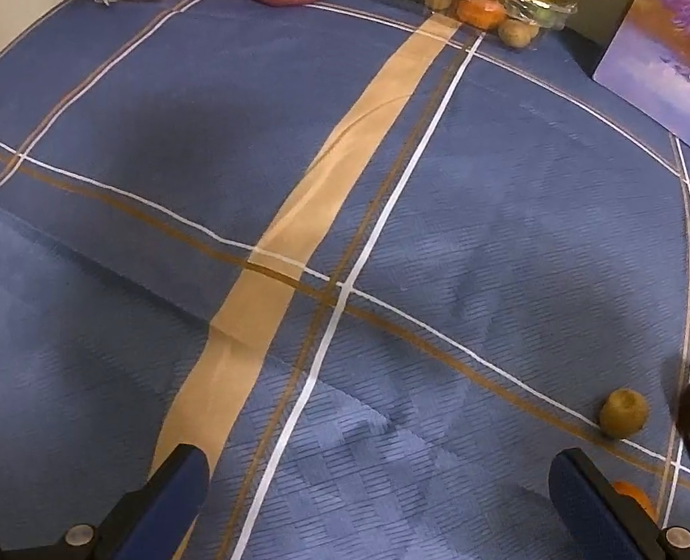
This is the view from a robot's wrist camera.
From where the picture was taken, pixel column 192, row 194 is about 0.192 m away.
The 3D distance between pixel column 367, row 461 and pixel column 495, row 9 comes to 0.339 m.
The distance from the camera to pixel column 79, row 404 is 0.145 m.
